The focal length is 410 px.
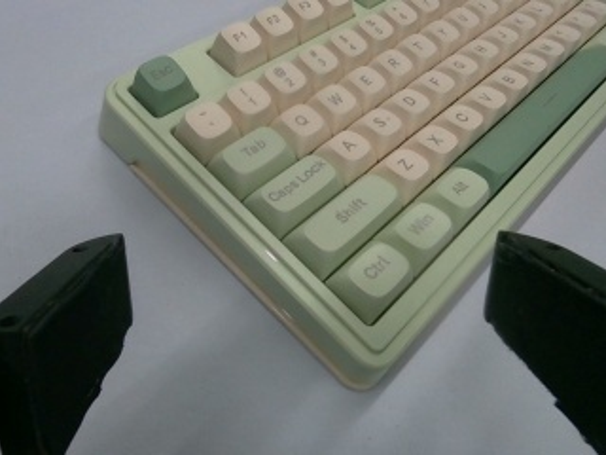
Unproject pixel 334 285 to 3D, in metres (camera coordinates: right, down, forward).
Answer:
(0.009, 0.017, 0.124)

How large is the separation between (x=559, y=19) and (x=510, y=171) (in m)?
0.129

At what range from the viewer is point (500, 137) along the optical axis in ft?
0.542

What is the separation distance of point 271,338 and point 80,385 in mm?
74

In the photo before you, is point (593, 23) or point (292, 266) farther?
point (593, 23)

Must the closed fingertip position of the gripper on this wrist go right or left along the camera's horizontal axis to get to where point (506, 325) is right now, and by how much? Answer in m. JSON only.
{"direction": "right", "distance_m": 0.044}

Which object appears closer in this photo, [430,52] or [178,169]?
[178,169]

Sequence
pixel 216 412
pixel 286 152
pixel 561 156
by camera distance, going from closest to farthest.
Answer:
1. pixel 216 412
2. pixel 286 152
3. pixel 561 156

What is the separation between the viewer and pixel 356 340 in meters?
0.119

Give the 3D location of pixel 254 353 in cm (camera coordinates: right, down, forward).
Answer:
(-1.6, 4.1, 13.3)

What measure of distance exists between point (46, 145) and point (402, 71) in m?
0.156

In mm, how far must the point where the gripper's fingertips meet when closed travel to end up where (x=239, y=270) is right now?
36

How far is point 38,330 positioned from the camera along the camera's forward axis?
57 mm

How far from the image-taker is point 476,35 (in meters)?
0.208

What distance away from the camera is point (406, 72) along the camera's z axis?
177mm

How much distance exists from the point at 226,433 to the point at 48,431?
68mm

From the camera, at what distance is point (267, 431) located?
0.397 feet

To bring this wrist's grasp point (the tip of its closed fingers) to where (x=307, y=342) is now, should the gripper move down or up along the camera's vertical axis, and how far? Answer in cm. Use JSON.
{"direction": "down", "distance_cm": 2.9}

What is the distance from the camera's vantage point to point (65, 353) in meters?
0.064

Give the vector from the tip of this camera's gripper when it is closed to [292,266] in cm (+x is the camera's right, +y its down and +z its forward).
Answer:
(-0.2, 0.4, 1.2)

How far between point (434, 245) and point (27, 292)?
0.111 meters

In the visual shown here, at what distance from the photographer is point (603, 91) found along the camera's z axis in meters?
0.200

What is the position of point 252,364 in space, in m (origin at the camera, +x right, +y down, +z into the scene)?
(-0.016, 0.044, 0.131)

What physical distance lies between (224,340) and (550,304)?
0.093 metres

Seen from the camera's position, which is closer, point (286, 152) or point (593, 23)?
point (286, 152)

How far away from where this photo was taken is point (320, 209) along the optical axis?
0.439 ft

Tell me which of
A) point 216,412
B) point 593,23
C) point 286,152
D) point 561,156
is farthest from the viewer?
point 593,23
